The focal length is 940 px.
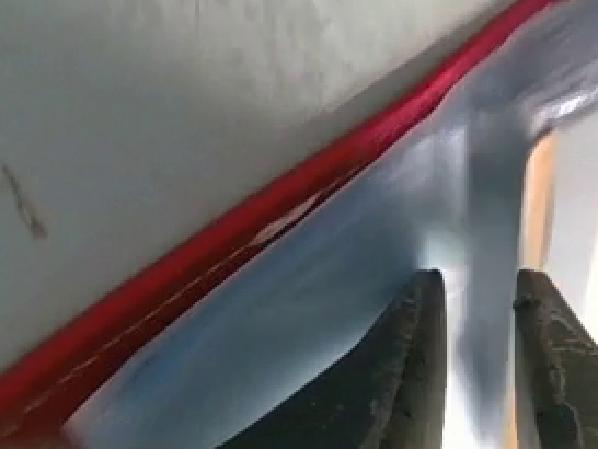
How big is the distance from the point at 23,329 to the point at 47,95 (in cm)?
2.8

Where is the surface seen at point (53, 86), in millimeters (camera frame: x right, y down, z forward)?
(-23, -13, 96)

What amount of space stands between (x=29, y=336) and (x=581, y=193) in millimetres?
94

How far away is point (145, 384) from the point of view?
12.2 cm

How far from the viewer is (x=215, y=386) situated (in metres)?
0.128

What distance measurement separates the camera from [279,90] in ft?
0.377

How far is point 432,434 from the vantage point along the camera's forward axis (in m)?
0.113

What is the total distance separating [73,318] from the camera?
113mm

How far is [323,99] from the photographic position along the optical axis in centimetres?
12.1

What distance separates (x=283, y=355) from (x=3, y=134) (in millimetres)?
52

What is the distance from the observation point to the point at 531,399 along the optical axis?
9.2 centimetres

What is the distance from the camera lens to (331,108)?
0.122 meters

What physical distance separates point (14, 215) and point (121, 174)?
1.2cm

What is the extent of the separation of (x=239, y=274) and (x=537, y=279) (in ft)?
0.144

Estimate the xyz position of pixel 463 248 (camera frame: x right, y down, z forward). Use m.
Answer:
(0.027, 0.004, 0.153)

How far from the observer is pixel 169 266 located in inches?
4.64

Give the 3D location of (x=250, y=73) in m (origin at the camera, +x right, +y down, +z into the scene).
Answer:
(-0.005, -0.017, 0.111)
